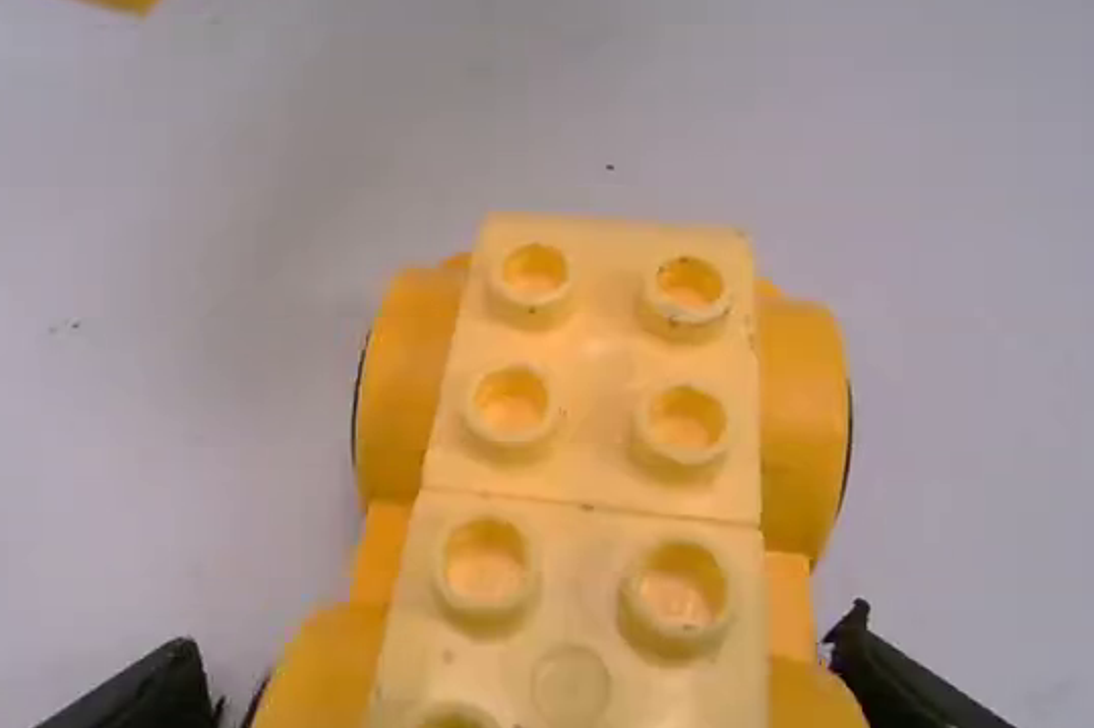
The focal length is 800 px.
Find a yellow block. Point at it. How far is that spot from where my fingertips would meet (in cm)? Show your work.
Where the fingertips would meet: at (517, 678), depth ≈ 9.5 cm
Yellow block: at (566, 716), depth ≈ 6.0 cm
Forward = object depth - fingertip depth = 6.0 - 9.5 = -3.5 cm
Right of the fingertips ≈ 0.4 cm
Down from the fingertips ≈ -1.0 cm
Total distance = √(forward² + right² + down²) = √((-3.5)² + 0.4² + (-1.0)²) = 3.7 cm
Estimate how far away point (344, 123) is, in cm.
16.4
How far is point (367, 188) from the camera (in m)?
0.153
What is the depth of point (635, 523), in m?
0.069
